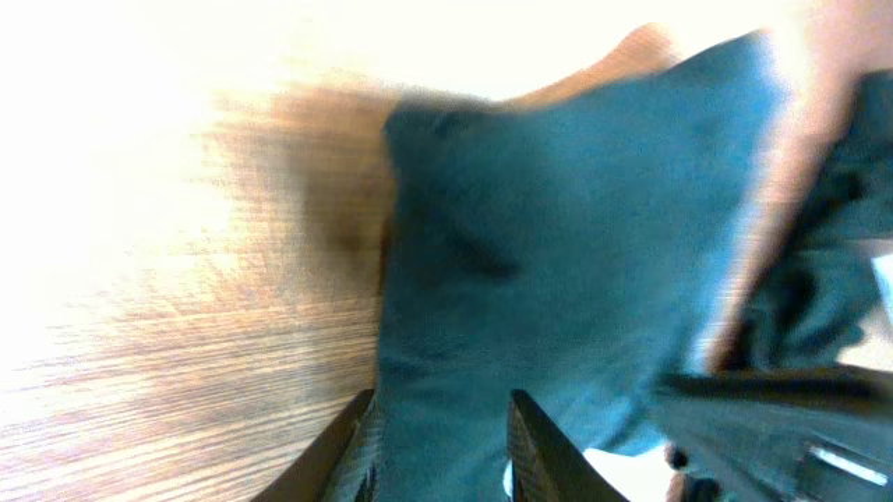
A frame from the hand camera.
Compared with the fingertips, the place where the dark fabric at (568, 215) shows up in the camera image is higher.
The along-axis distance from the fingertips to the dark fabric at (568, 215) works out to 10.0 cm.
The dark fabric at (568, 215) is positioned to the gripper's right.
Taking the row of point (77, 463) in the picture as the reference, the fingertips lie above it.
